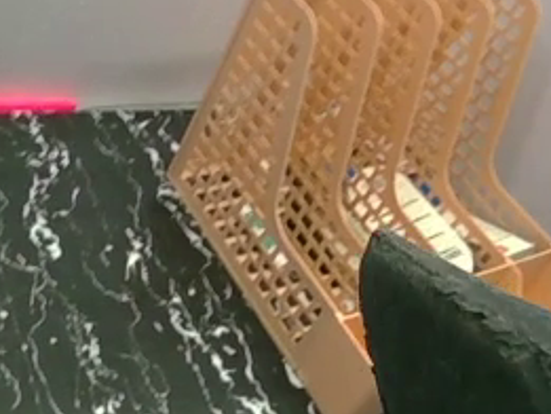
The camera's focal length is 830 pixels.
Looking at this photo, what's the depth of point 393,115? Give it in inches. Around 34.9 inches.
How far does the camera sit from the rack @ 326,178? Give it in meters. Somewhere near 0.861 meters.
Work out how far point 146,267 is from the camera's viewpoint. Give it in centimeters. Around 80.0 centimeters.
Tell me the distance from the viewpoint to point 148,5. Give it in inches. I'd say 34.6 inches.
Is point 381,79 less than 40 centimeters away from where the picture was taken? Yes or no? No.
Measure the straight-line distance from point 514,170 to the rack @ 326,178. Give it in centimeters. About 31.2 centimeters, straight-line.
